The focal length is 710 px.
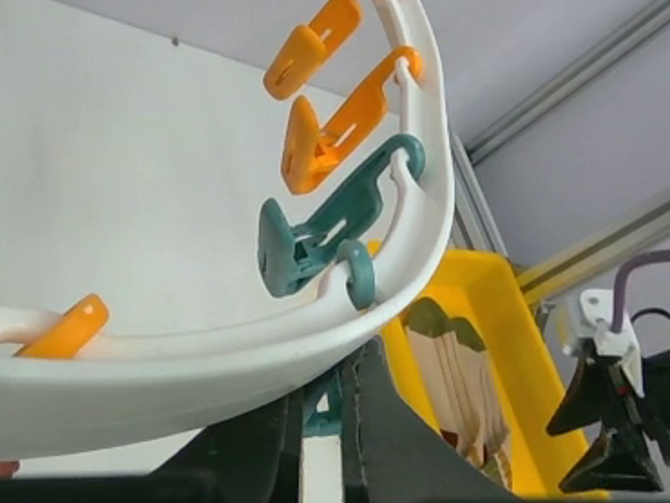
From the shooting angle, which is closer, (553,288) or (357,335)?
(357,335)

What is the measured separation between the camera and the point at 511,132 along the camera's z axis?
1.07 meters

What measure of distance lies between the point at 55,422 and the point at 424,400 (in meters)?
0.62

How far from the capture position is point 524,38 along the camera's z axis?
3.012 feet

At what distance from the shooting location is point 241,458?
0.275 feet

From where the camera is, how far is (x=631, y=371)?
0.50 m

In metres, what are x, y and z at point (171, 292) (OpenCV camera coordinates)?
(-0.135, 0.034, 0.580)

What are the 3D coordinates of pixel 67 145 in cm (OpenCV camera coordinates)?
(-22.3, -8.8, 58.4)

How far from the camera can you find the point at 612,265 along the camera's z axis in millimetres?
786

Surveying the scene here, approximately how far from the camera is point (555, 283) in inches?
32.19

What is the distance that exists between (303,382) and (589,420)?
53.6 centimetres

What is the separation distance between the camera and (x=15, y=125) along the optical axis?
56.0cm

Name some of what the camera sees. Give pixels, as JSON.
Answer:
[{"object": "ring", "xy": [93, 388]}]

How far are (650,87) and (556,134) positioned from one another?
0.14 metres

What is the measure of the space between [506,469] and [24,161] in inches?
21.56

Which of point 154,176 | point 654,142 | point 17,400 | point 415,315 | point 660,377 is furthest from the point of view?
point 654,142

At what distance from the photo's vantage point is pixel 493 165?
110.3cm

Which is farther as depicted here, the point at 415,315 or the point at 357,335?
the point at 415,315
